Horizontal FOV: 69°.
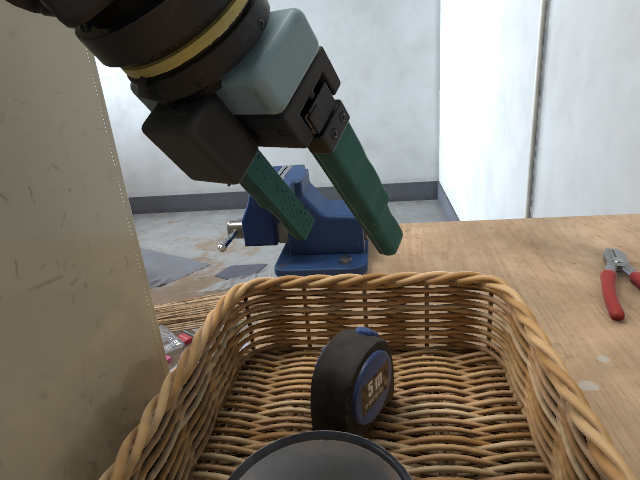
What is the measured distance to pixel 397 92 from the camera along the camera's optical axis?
3.65 meters

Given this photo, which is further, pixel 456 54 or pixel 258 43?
pixel 456 54

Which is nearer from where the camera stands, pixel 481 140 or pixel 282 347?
pixel 282 347

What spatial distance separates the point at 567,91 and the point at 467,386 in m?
1.09

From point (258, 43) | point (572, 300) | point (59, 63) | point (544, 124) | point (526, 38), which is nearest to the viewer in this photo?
point (258, 43)

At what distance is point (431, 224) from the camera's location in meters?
0.79

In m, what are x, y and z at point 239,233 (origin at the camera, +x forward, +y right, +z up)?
(0.689, -0.120, 0.010)

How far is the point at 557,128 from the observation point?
4.170ft

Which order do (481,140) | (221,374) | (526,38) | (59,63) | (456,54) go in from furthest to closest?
(456,54), (481,140), (526,38), (221,374), (59,63)

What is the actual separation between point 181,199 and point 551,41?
3463 millimetres

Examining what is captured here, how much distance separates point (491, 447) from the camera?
0.32m

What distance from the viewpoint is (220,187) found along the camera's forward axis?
161.71 inches

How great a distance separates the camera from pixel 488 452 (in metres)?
0.32

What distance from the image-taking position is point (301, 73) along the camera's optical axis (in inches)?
7.09

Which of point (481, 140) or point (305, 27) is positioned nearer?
point (305, 27)

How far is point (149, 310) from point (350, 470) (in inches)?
8.21

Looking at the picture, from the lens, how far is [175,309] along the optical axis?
239.2cm

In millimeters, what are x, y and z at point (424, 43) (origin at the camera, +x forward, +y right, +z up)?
(3505, 794, 1492)

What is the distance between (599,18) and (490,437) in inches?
41.24

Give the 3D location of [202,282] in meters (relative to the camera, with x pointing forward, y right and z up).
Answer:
(2.747, -0.699, -0.253)

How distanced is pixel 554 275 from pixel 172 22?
0.56m

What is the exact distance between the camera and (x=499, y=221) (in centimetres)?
77.1

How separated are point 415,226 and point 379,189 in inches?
21.89
